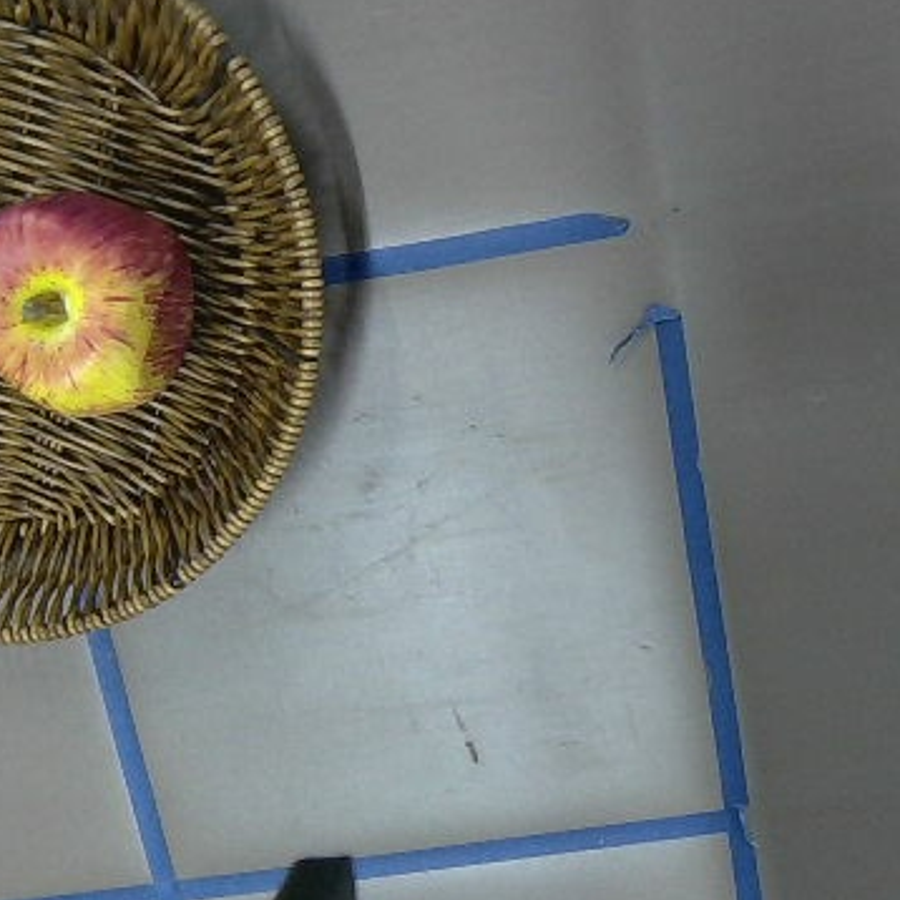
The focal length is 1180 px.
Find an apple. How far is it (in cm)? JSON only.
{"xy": [74, 282], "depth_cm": 35.4}
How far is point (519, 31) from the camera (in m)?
0.391
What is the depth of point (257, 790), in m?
0.471
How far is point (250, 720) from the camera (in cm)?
46.4
